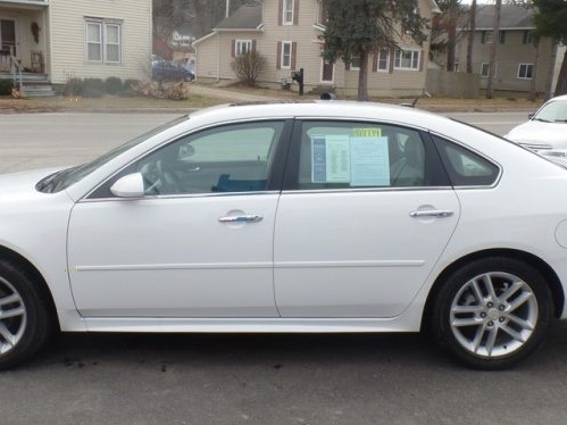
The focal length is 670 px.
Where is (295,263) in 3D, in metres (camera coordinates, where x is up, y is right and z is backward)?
(-0.29, 0.07, -3.87)

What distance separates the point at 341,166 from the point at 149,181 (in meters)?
1.15

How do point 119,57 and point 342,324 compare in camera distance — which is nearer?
point 342,324

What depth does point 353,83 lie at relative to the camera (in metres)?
38.8

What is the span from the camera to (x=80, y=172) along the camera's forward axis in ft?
14.0

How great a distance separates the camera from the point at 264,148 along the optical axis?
4084mm

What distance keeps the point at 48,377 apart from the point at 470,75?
43887 mm

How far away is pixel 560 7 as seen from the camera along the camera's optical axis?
37426 millimetres

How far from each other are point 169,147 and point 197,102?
25.7 meters

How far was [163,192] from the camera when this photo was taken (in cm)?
400

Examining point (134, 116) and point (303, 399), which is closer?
point (303, 399)

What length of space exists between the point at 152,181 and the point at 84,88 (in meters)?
27.4

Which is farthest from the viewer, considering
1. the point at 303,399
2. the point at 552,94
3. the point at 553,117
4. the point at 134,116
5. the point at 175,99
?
the point at 552,94

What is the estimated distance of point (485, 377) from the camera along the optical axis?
157 inches

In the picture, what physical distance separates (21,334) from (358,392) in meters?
2.00

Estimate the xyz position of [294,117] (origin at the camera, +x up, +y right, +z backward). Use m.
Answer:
(0.58, 0.07, -4.05)

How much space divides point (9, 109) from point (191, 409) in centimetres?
2207

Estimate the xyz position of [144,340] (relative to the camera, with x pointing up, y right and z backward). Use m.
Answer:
(-0.86, -0.93, -4.49)

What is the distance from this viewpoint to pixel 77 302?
392 centimetres

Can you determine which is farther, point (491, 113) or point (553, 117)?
point (491, 113)

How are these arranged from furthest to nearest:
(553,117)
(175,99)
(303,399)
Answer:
(175,99), (553,117), (303,399)

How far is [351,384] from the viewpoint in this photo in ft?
12.8

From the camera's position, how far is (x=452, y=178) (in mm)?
3977
